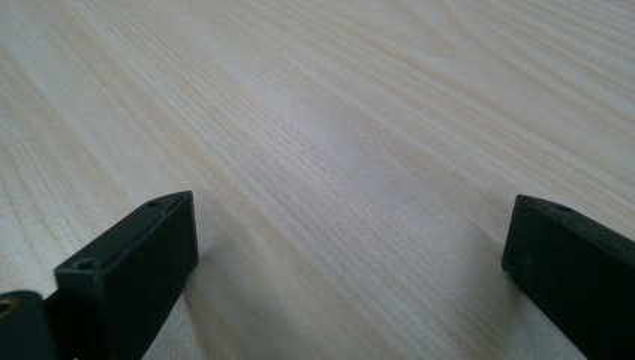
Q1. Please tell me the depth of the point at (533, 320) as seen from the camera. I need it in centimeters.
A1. 9.0cm

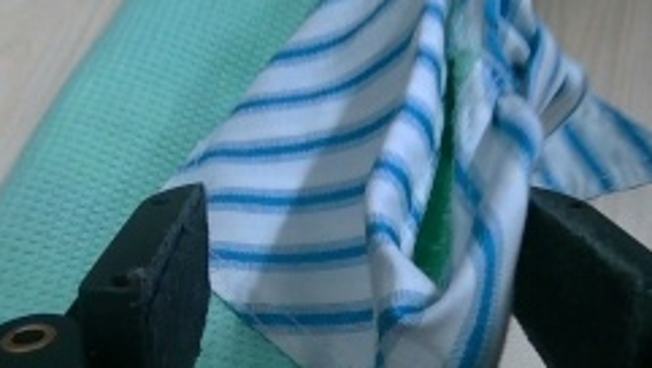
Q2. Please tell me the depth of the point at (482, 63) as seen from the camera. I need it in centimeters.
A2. 9.8cm

